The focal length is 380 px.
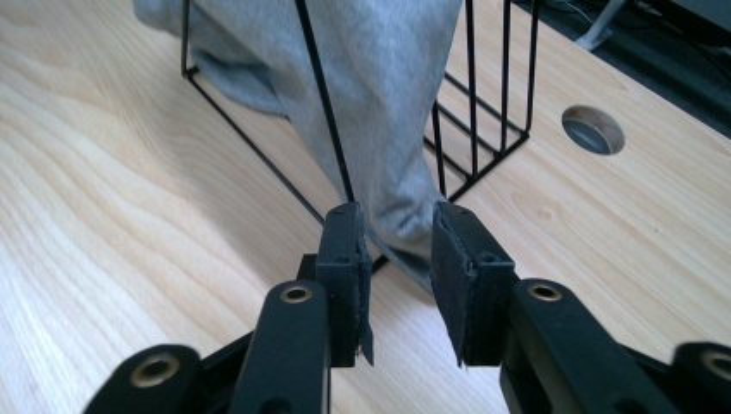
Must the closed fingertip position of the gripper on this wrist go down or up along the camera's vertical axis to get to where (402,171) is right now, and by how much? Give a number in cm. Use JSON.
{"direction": "up", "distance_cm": 2.1}

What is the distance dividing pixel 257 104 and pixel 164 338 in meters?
0.154

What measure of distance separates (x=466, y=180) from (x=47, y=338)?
0.788ft

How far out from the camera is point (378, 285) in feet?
0.670

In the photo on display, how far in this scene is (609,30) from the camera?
4.843ft

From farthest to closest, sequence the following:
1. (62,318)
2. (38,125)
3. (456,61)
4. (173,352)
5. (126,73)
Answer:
(456,61)
(126,73)
(38,125)
(62,318)
(173,352)

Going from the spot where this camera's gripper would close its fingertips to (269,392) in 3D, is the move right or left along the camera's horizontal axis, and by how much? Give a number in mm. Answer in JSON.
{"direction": "left", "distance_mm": 21}

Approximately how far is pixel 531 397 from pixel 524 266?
0.554ft

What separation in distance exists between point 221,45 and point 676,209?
32.7cm

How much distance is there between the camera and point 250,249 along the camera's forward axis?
20.6 centimetres

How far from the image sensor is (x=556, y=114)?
291 mm

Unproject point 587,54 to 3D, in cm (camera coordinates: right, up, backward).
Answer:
(20.0, 13.7, -33.4)

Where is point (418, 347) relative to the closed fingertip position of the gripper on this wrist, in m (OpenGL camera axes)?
(0.018, -0.065, -0.078)

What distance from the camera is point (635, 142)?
0.287m

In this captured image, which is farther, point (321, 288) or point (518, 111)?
point (518, 111)

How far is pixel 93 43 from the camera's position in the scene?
268 mm

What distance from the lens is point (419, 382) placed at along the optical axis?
0.599ft

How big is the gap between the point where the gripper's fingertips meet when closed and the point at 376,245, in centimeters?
9.5

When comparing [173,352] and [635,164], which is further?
[635,164]

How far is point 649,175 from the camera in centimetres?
27.1

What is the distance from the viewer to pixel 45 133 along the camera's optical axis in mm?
227

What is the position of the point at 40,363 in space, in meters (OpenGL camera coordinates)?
(-0.145, -0.070, -0.167)

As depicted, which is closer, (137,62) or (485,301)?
(485,301)

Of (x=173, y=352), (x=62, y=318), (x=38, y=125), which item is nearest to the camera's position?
(x=173, y=352)

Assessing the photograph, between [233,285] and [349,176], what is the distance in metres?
0.083

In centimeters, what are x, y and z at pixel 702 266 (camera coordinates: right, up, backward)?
(21.5, -3.8, -23.7)

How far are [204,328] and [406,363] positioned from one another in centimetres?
10.1
